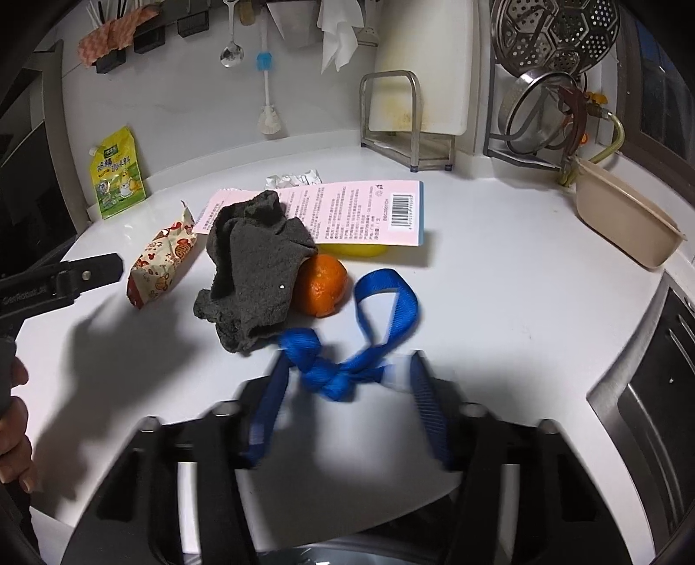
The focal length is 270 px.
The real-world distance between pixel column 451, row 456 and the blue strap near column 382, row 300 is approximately 121 mm.
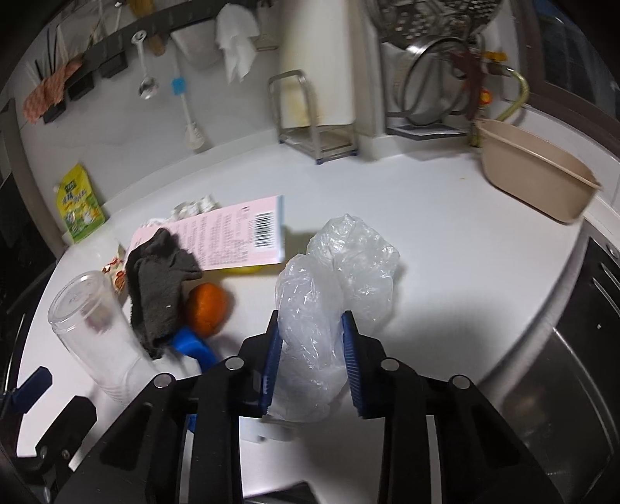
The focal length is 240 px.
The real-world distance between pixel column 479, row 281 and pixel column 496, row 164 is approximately 208 mm.
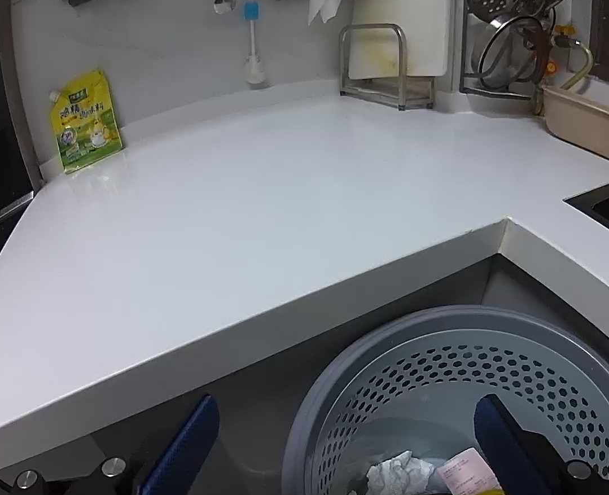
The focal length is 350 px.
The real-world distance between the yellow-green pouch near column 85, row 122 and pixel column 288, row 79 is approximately 427 mm.
